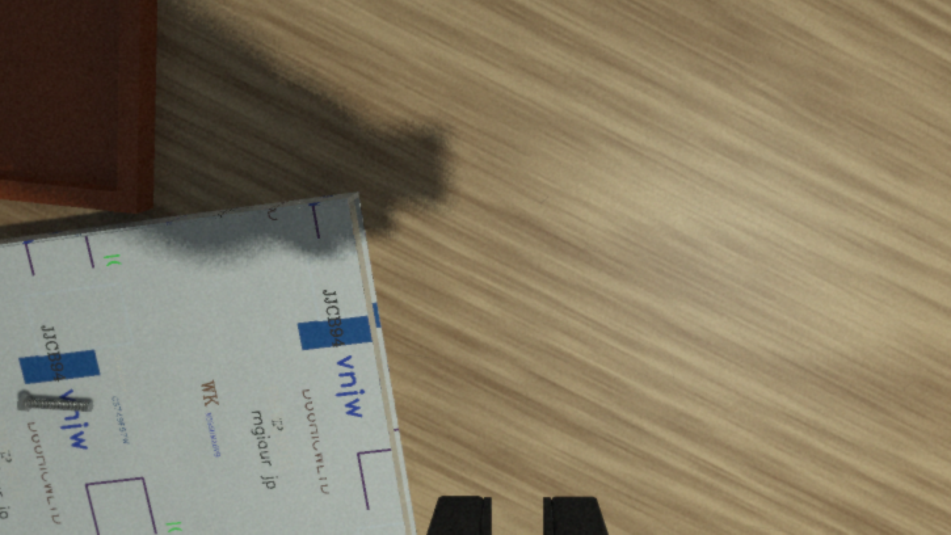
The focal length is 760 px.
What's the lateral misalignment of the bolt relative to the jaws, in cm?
18.3 left

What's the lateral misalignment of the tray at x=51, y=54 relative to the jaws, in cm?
18.1 left

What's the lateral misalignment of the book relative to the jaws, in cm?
13.5 left

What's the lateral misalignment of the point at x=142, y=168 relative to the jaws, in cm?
14.6 left

